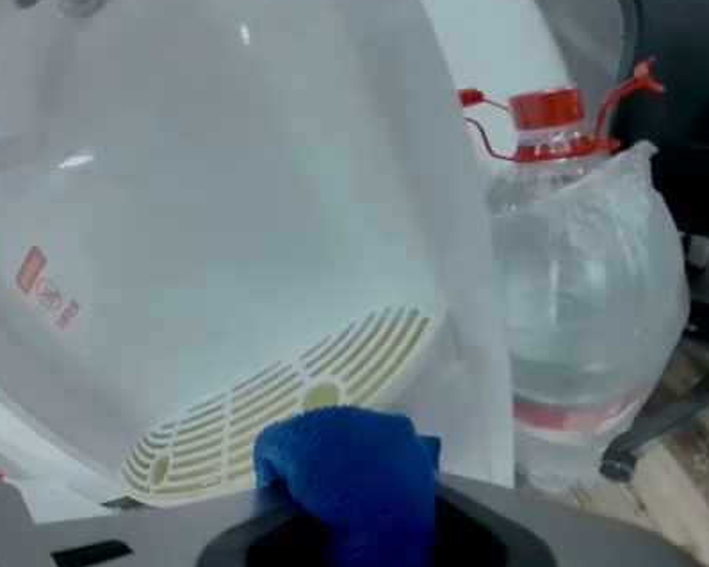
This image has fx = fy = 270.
[INFO] pixel (x=398, y=503) z-depth: 5.8 cm.
[INFO] the cloth located at (x=342, y=469) z-depth: 6.3 cm.
[INFO] pixel (x=341, y=517) z-depth: 5.6 cm.
[INFO] pixel (x=218, y=555) z-depth: 4.0 cm.
[INFO] pixel (x=314, y=460) z-depth: 6.5 cm.
[INFO] pixel (x=346, y=500) z-depth: 5.8 cm.
[INFO] pixel (x=453, y=501) range from camera: 5.9 cm.
[INFO] pixel (x=294, y=510) distance from lens: 5.9 cm.
